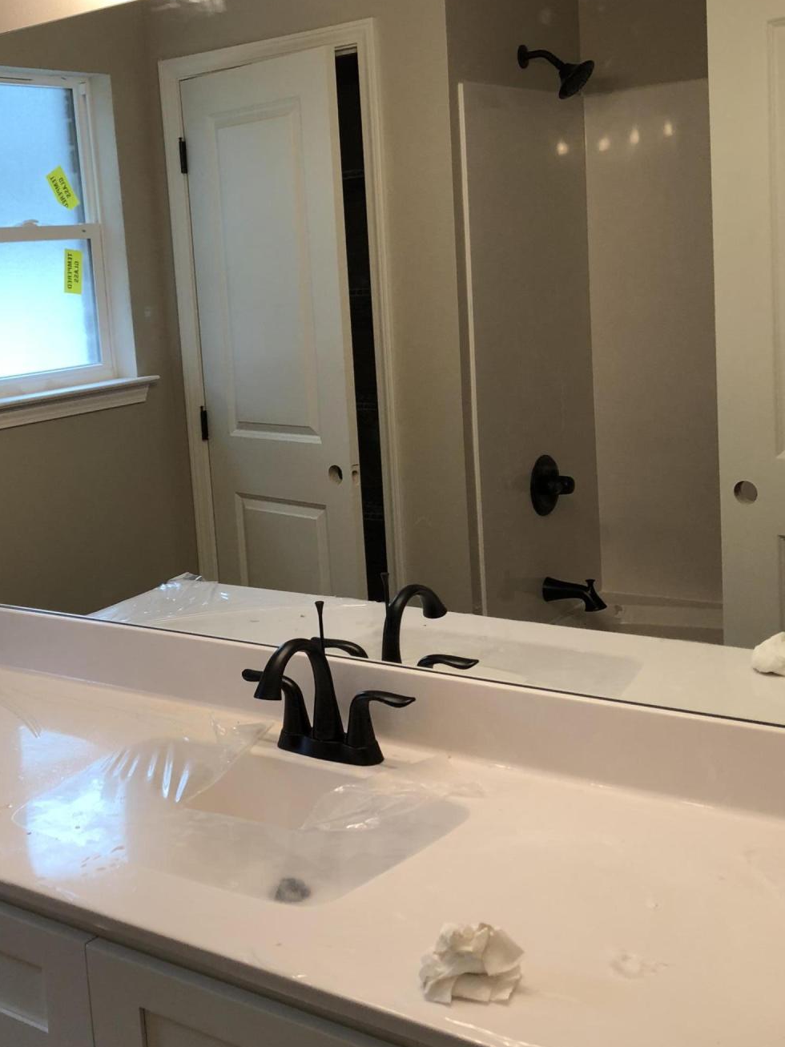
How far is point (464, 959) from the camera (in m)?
1.102
